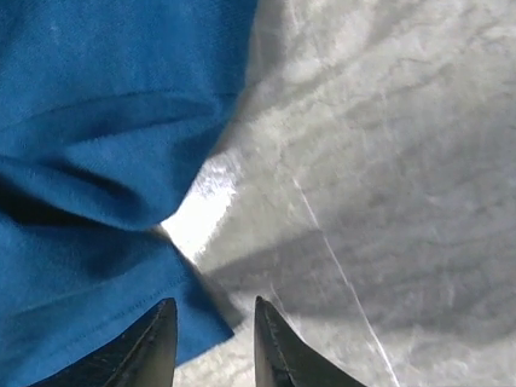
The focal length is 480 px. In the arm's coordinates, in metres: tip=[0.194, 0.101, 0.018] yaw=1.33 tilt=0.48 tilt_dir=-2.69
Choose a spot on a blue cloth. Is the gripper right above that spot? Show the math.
Blue cloth: pixel (32, 113)
Spot straight below the gripper: (225, 293)
Error right in the image ≈ -0.057 m
Error up in the image ≈ 0.056 m
Image right, in the arm's axes = (cos(yaw), sin(yaw)) = (cos(1.33), sin(1.33)) = (0.238, 0.971)
Image up, in the arm's axes = (-sin(yaw), cos(yaw)) = (-0.971, 0.238)
Move = error right · image right + error up · image up = -0.057 · (0.238, 0.971) + 0.056 · (-0.971, 0.238) = (-0.068, -0.042) m
Target = tip + move = (0.194, 0.101) + (-0.068, -0.042) = (0.126, 0.059) m
Length of the move = √((-0.068)² + (-0.042)²) = 0.080 m
Lined up (within 0.02 m)? 0.080 ≥ 0.02, so no
